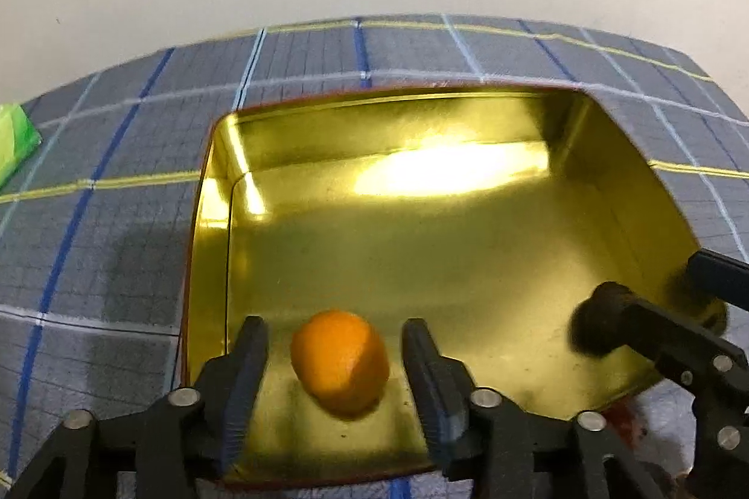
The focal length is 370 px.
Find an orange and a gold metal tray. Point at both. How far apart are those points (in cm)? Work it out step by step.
Orange: at (340, 362), depth ≈ 12.5 cm
Gold metal tray: at (390, 123), depth ≈ 21.1 cm
Difference in the image plane ≈ 11.4 cm
Depth difference = 21.1 - 12.5 = 8.6 cm
Straight-line distance = √(difference in the image plane² + depth difference²) = √(11.4² + 8.6²) = 14.3 cm
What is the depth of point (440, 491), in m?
0.120
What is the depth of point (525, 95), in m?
0.200
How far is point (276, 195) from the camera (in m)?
0.217
